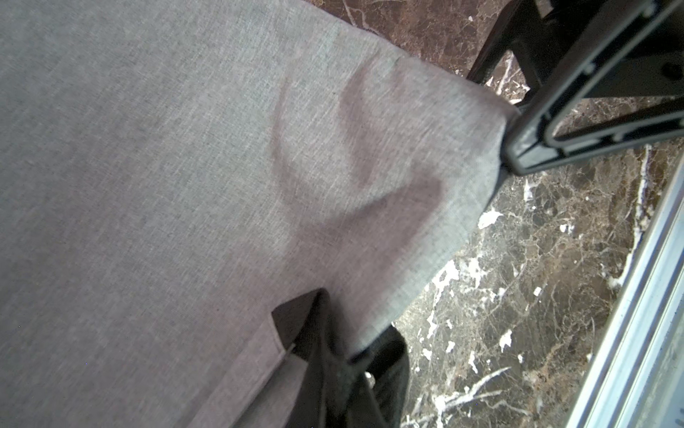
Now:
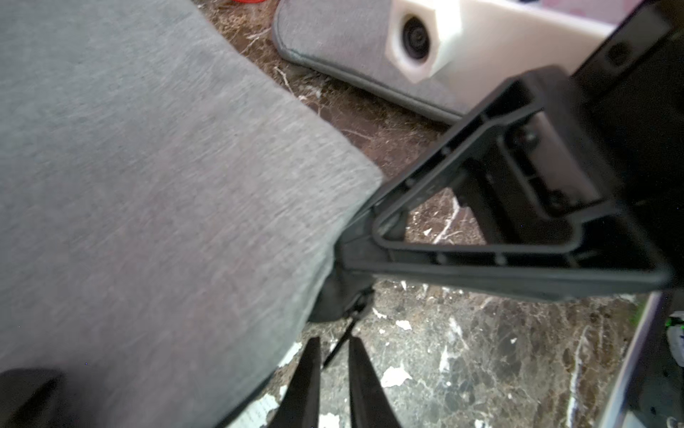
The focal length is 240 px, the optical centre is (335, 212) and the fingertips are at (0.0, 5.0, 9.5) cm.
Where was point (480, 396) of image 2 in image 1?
[562, 207]
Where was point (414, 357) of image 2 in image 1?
[501, 198]
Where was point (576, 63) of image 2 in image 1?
out of view
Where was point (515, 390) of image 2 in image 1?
[591, 192]
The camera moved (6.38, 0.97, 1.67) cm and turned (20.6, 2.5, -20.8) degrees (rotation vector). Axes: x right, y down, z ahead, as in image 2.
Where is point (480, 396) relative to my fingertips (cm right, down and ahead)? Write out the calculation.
Same point in image 1: (562, 207)
Lens distortion: small
Corrected for the turn = (562, 207) rotated by (-20.6, -2.5, 20.8) degrees = (539, 382)
Shift in x = 539 - 480 = 59 px
Pixels from centre = 539 - 335 = 204 px
Depth = (focal length * move right - pixels from centre * move ahead) / shift = (240 * 6.38 - 204 * 1.67) / 59 = (1531.2 - 340.68) / 59 = 1190.52 / 59 = 20.2 cm
Right of the camera: about 12.3 cm
Down from the camera: about 14.5 cm
Offset = (right, down, depth) - fingertips = (12.3, 14.5, 20.2) - (0.0, 5.0, 9.5) = (12.3, 9.5, 10.7) cm
Would closing now pinch that exact spot? no
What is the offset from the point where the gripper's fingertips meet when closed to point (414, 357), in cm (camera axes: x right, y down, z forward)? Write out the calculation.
Same point in image 1: (501, 198)
Lens distortion: small
Corrected for the turn = (501, 198) rotated by (-20.6, -2.5, 20.8) degrees = (478, 347)
Shift in x = 478 - 414 = 64 px
Pixels from centre = 478 - 335 = 143 px
Depth = (focal length * move right - pixels from centre * move ahead) / shift = (240 * 6.38 - 143 * 1.67) / 64 = (1531.2 - 238.81) / 64 = 1292.39 / 64 = 20.2 cm
Right of the camera: about 6.7 cm
Down from the camera: about 11.4 cm
Offset = (right, down, depth) - fingertips = (6.7, 11.4, 20.2) - (0.0, 5.0, 9.5) = (6.7, 6.4, 10.7) cm
Would closing now pinch that exact spot? no
